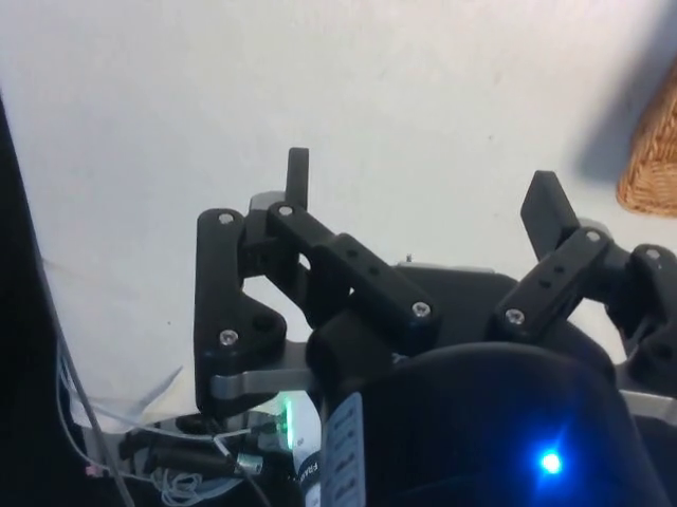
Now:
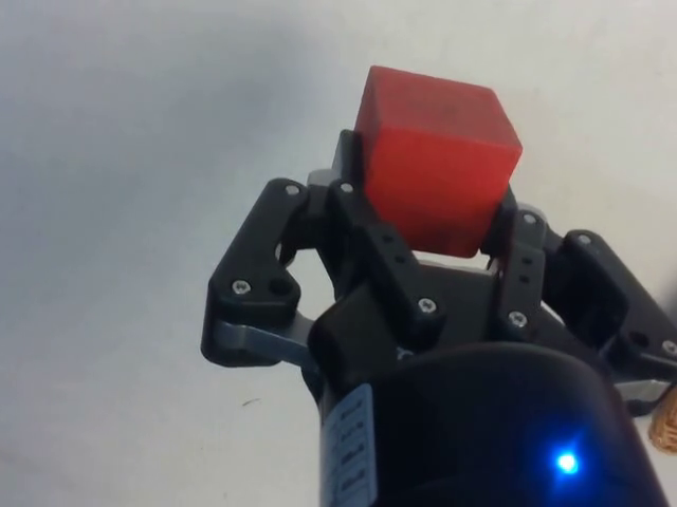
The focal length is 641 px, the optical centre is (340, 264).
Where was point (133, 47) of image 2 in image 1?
out of view
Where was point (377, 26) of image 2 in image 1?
out of view
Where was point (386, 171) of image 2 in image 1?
out of view
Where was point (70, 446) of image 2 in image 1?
[148, 256]
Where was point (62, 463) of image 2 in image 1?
[145, 271]
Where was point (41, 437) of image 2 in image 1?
[125, 250]
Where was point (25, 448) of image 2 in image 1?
[115, 260]
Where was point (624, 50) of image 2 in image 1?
out of view
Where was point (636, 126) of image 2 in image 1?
out of view
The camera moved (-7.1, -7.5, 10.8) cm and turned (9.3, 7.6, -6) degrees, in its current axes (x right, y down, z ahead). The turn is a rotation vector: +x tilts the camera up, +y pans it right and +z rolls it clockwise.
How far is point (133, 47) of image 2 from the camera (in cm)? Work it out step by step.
Match in image 1: out of view, so can't triangulate
Depth ≈ 33.8 cm
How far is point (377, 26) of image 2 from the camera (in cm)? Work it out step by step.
Match in image 1: out of view, so can't triangulate
Depth ≈ 34.5 cm
